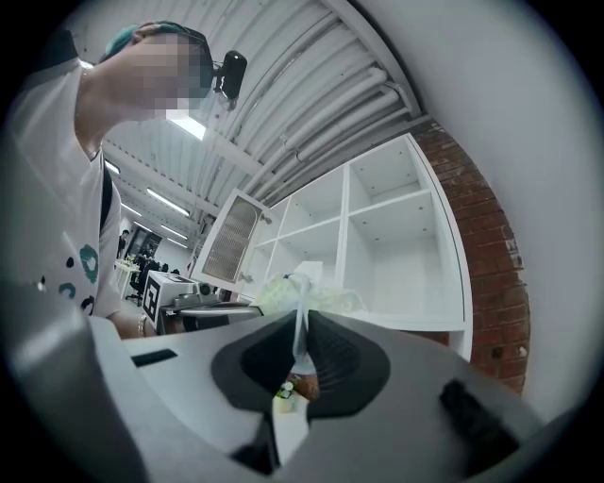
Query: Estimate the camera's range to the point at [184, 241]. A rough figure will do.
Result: 5.04 m.
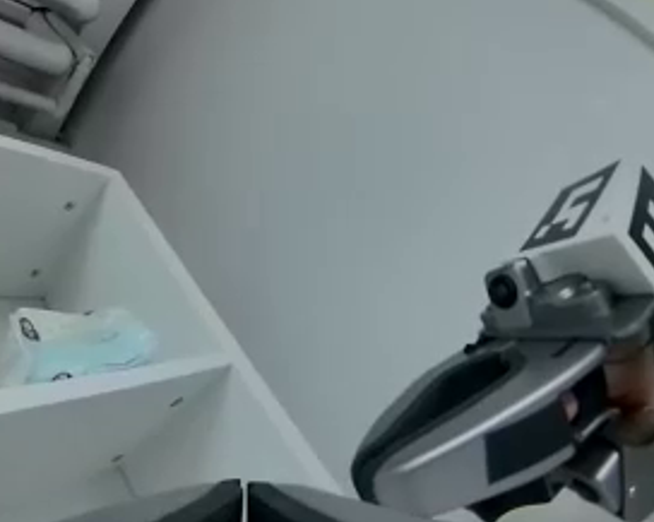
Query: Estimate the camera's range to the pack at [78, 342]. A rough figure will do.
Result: 0.23 m.
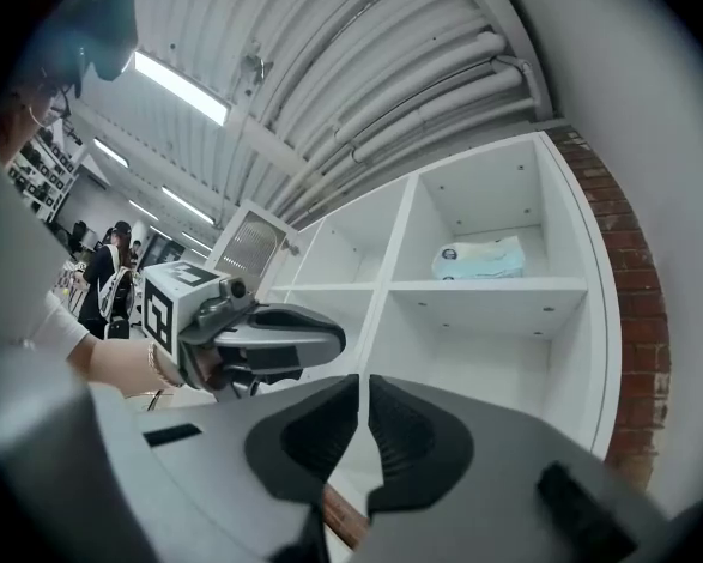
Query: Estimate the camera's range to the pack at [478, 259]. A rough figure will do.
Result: 0.22 m.
